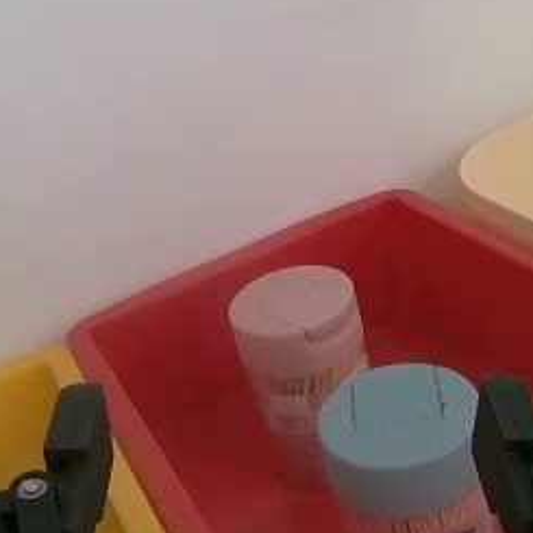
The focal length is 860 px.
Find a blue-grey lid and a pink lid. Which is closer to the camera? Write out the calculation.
Blue-grey lid: pixel (397, 425), depth ~ 25.8 cm
Pink lid: pixel (296, 320), depth ~ 32.8 cm
Depths: 25.8 < 32.8
Closer to the camera: blue-grey lid
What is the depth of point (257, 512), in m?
0.364
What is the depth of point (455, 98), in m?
0.443
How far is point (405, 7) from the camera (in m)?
0.412
